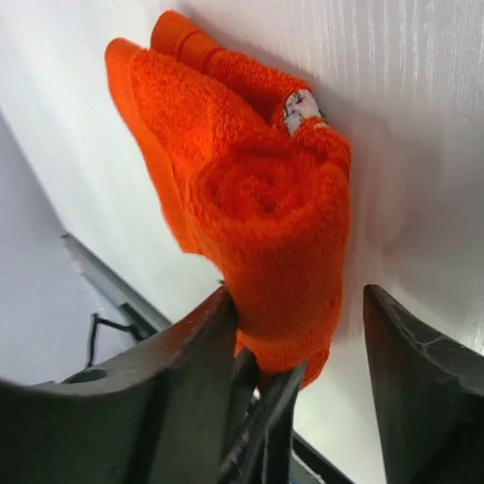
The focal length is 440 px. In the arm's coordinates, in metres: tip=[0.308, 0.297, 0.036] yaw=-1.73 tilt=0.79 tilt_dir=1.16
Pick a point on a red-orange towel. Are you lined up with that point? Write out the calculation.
Red-orange towel: pixel (245, 153)
Spot straight below the gripper: (299, 292)
Error right in the image ~ -0.022 m
Error up in the image ~ 0.046 m
Image right, in the arm's axes = (cos(yaw), sin(yaw)) = (cos(-1.73), sin(-1.73)) = (-0.159, -0.987)
Image up, in the arm's axes = (-sin(yaw), cos(yaw)) = (0.987, -0.159)
Move = error right * image right + error up * image up = -0.022 * (-0.159, -0.987) + 0.046 * (0.987, -0.159) = (0.049, 0.014) m
Goal = tip + move = (0.308, 0.297) + (0.049, 0.014) = (0.357, 0.311) m
Distance to move = sqrt(0.049**2 + 0.014**2) = 0.051 m
Lined up (within 0.02 m)? 0.051 >= 0.02, so no
